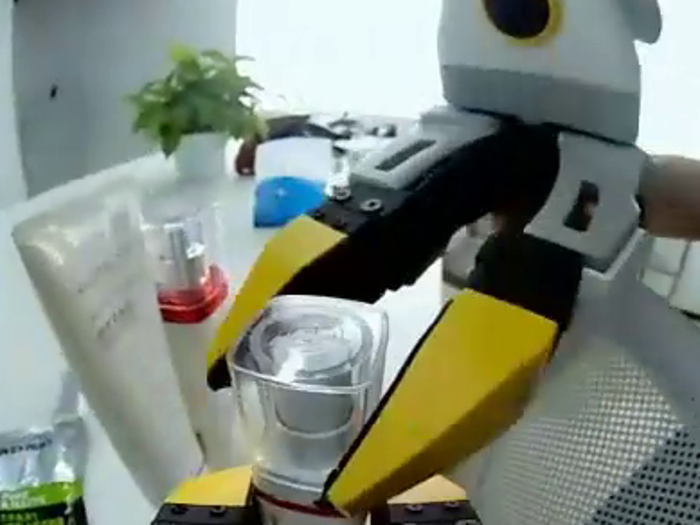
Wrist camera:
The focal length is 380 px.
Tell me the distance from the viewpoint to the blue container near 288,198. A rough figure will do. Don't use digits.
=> Five hundred ninety-nine millimetres
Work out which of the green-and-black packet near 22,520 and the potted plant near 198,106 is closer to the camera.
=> The green-and-black packet
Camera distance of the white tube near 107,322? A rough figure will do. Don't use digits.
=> One hundred seven millimetres
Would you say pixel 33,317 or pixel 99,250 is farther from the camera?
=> Pixel 33,317
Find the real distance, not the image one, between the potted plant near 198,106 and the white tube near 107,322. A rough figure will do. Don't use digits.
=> Eight hundred six millimetres
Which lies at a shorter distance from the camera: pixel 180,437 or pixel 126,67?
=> Pixel 180,437
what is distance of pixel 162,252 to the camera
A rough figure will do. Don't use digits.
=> One hundred forty-seven millimetres
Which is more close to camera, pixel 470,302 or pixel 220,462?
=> Pixel 470,302
